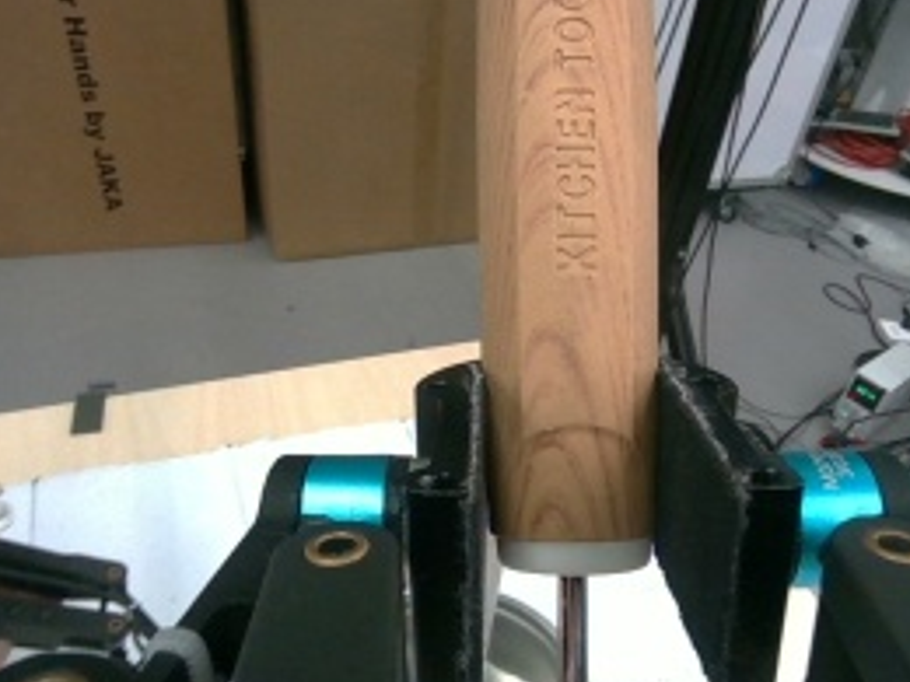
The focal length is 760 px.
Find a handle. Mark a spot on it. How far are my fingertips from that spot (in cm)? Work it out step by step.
Where the fingertips would meet: at (549, 442), depth ≈ 11.2 cm
Handle: at (565, 26), depth ≈ 9.4 cm
Forward = object depth − fingertip depth = 9.4 − 11.2 = -1.8 cm
Right of the fingertips ≈ 0.1 cm
Down from the fingertips ≈ -5.3 cm
Straight-line distance = √(forward² + right² + down²) = √((-1.8)² + 0.1² + (-5.3)²) = 5.6 cm
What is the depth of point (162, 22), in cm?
155.5
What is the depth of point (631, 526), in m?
0.10
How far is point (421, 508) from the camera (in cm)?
7.5
